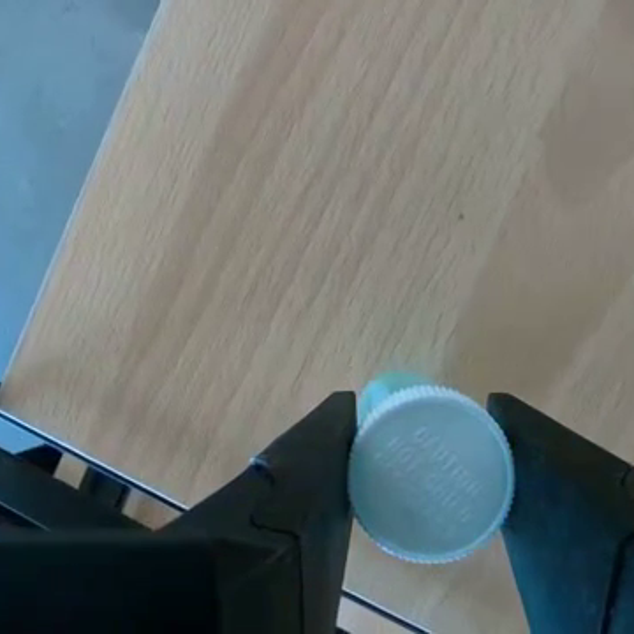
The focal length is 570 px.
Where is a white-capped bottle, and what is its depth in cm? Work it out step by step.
Position in the image: (427, 471)
Endpoints: (420, 561), (442, 387)
Size in the image = √((442 - 420)² + (561 - 387)²) = 175 px
Physical size ≈ 2.7 cm
Depth = focal length × physical size / size in the image = 570 × 2.7 / 175 = 8.8 cm
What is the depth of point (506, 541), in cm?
9.4
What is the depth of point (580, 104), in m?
0.148
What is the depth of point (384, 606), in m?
0.153
